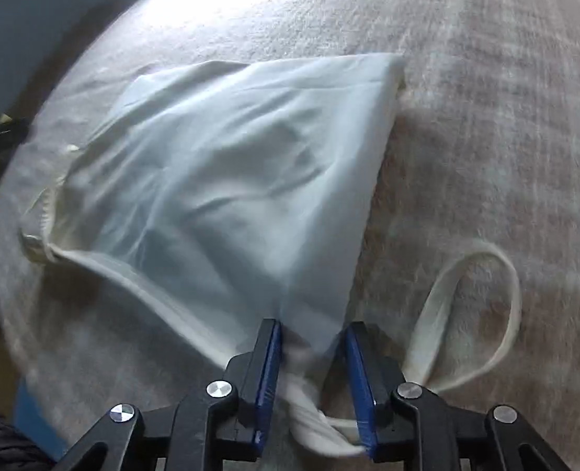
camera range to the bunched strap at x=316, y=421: 3.9 in.
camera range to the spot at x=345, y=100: 5.2 in.
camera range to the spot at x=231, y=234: 5.0 in.
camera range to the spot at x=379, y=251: 4.7 in.
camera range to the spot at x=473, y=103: 5.1 in.
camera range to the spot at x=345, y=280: 4.4 in.
